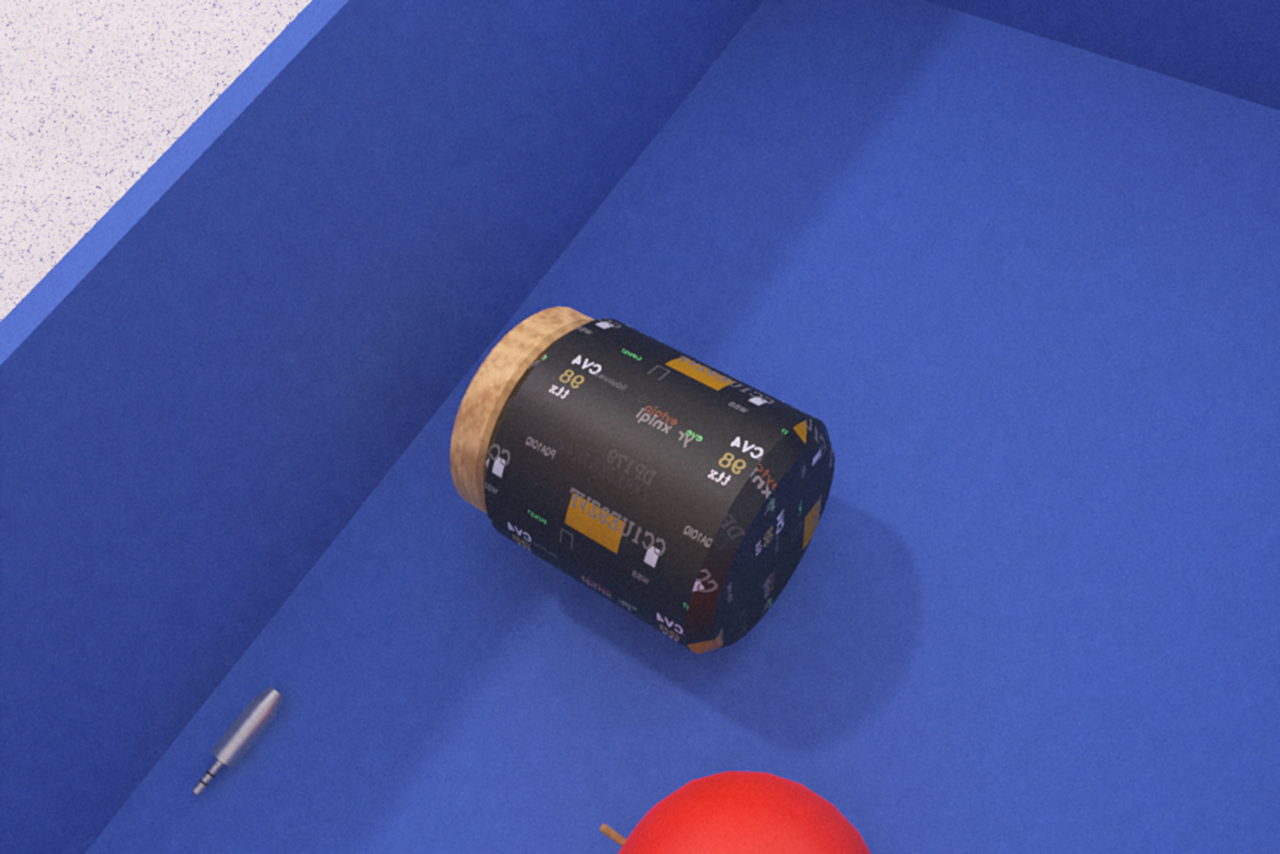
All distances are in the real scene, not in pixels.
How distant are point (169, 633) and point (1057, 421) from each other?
316 millimetres

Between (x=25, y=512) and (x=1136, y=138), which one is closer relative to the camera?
(x=25, y=512)

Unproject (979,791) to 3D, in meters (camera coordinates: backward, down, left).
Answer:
(-0.362, 0.113, -0.105)

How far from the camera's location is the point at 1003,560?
39.5 cm

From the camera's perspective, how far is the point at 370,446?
0.440 m

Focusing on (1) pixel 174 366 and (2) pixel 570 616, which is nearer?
(1) pixel 174 366

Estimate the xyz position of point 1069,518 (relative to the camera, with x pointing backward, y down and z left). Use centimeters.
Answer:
(-39.7, 3.1, -14.6)

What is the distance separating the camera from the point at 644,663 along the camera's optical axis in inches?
15.80

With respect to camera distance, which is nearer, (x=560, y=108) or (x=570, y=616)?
(x=570, y=616)

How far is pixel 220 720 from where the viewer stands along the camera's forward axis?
0.421 meters

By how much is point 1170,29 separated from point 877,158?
121 mm

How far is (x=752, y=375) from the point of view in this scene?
0.447m

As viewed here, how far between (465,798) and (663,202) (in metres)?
0.252

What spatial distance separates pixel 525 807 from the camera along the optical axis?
1.266 ft

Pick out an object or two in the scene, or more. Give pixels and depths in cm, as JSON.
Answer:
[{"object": "jar", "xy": [642, 473], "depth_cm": 34.4}]

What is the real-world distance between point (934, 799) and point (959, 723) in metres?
0.025

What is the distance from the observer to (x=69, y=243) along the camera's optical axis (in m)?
0.555

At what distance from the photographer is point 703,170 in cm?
49.9
